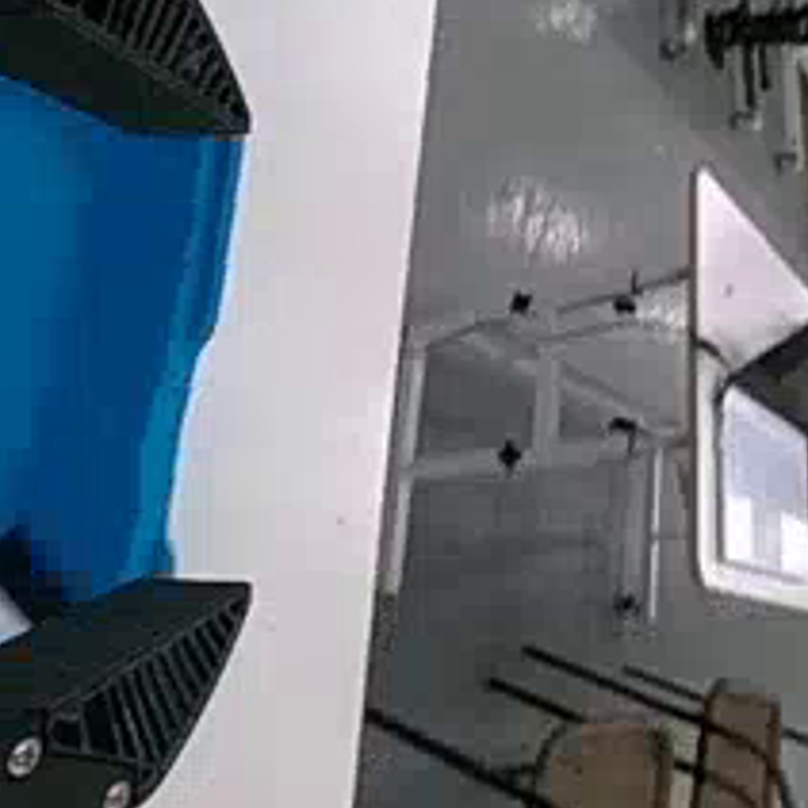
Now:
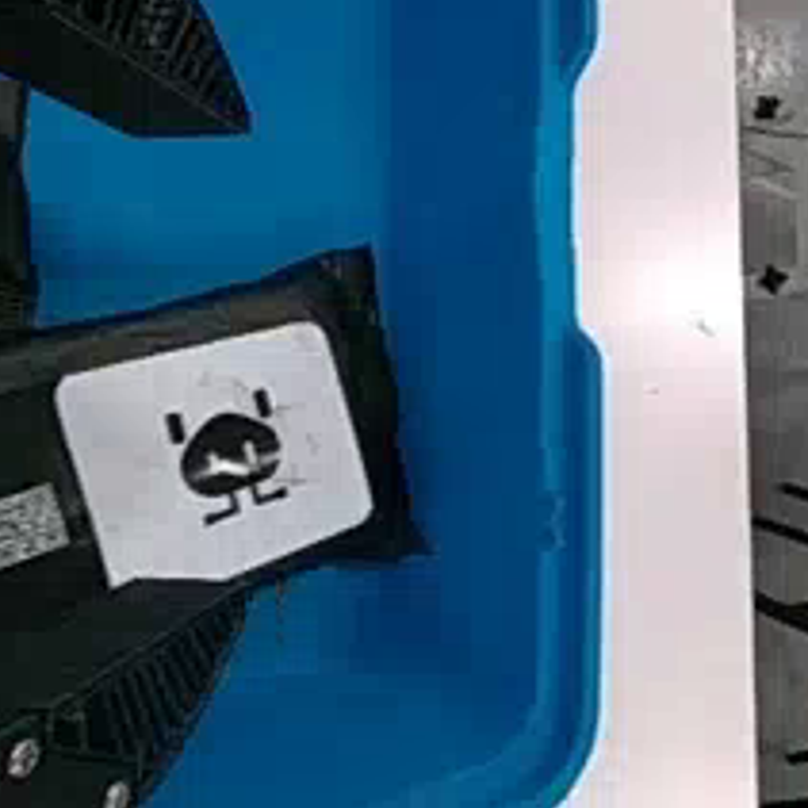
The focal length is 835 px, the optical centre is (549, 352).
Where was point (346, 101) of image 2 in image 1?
[22, 340]
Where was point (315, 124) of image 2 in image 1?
out of view
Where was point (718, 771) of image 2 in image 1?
out of view
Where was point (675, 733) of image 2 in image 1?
out of view
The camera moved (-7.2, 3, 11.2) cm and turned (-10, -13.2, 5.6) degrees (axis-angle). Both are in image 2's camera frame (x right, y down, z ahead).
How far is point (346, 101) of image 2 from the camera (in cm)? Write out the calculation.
Match in image 1: (22, 340)
Lens distortion: small
With the camera's turn undone = (22, 340) rotated by (10, 13.2, -5.6) degrees = (251, 239)
Shift in y = 239 − 101 = 138 px
Pixels from centre = 239 − 352 = -113 px
Depth = (focal length × move down − pixels from centre × move ahead) ÷ shift = (835 × 3 − (-113) × 11.2) ÷ 138 = (2505 − (-1265.6)) ÷ 138 = 3770.6 ÷ 138 = 27.3 cm
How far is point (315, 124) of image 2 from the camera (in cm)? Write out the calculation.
Match in image 1: out of view, so can't triangulate
Estimated depth ≈ 25.6 cm
